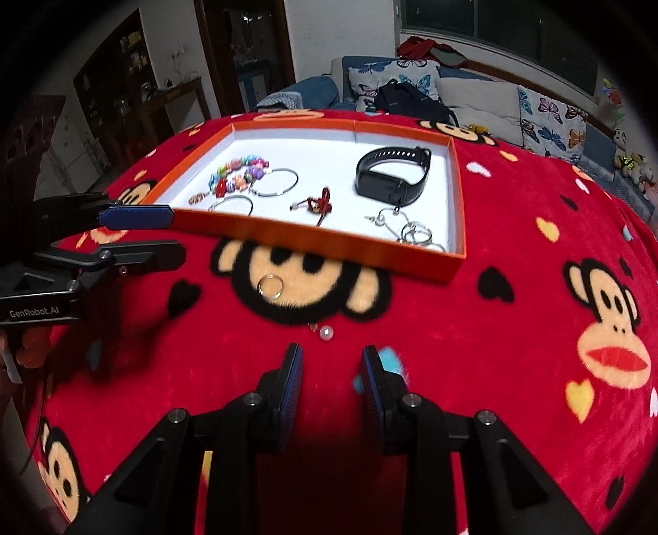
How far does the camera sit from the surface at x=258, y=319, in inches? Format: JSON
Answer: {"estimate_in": 6.0}
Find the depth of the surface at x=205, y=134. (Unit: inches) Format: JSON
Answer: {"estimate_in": 15.4}
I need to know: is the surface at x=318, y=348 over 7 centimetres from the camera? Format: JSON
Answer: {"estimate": true}
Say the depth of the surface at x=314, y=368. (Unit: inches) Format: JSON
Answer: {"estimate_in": 5.2}
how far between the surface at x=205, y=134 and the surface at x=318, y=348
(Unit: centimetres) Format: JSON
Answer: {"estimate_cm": 48.1}
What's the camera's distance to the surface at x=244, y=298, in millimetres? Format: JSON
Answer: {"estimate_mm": 162}
